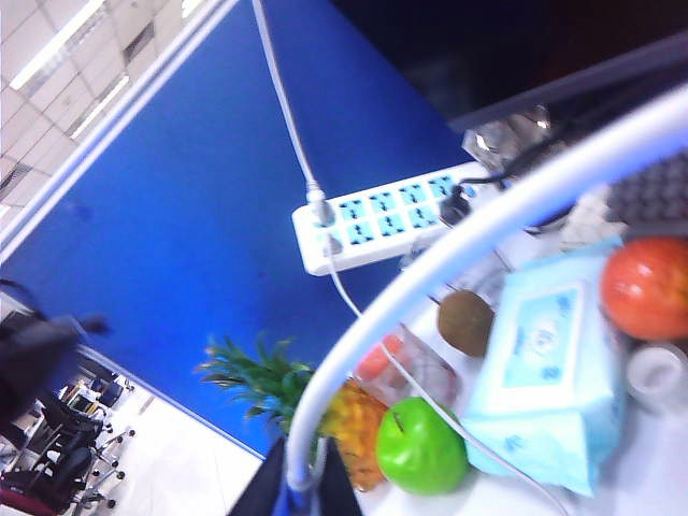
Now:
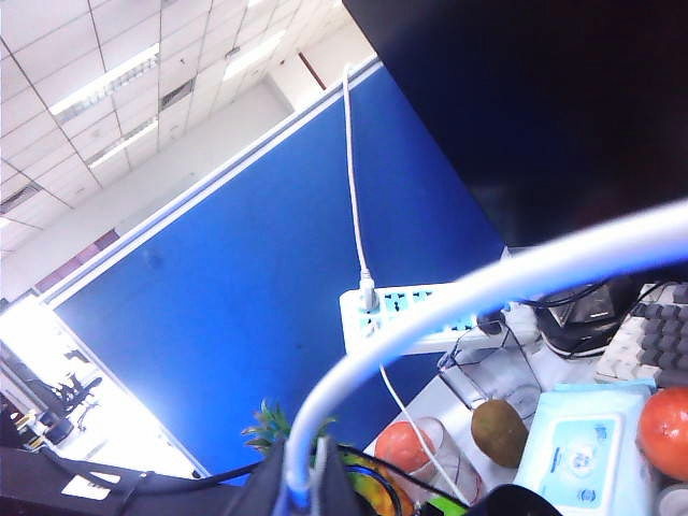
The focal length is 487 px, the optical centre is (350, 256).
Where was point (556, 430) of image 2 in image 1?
[519, 311]
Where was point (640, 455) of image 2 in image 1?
[604, 321]
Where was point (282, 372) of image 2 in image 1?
[248, 303]
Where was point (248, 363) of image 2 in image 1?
[211, 301]
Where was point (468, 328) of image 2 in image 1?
[431, 223]
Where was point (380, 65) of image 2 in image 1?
out of view
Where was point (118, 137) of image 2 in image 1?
[91, 100]
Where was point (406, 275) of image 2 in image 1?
[364, 180]
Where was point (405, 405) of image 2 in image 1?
hidden
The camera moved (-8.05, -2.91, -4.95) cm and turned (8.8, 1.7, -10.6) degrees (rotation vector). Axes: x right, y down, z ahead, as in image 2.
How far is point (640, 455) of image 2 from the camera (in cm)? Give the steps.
Match in image 1: (604, 321)
Lens distortion: small
With the camera's turn undone = (604, 321) rotated by (-8.8, -1.7, 10.6) degrees = (572, 444)
Parallax in x = 572 - 640 = -68 px
Pixels from centre = 572 - 350 = 222 px
Depth = (focal length * move right - pixels from centre * move ahead) / parallax = (487 * (-8.05) - 222 * (-4.95)) / (-68) = (-3920.35 - (-1098.9)) / (-68) = -2821.45 / (-68) = 41.5 cm
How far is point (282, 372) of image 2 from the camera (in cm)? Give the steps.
Match in image 1: (248, 303)
Lens distortion: small
With the camera's turn undone = (248, 303) rotated by (-8.8, -1.7, 10.6) degrees = (216, 359)
Parallax in x = 216 - 282 = -66 px
Pixels from centre = 216 - 350 = -134 px
Depth = (focal length * move right - pixels from centre * move ahead) / parallax = (487 * (-8.05) - (-134) * (-4.95)) / (-66) = (-3920.35 - 663.3) / (-66) = -4583.65 / (-66) = 69.4 cm
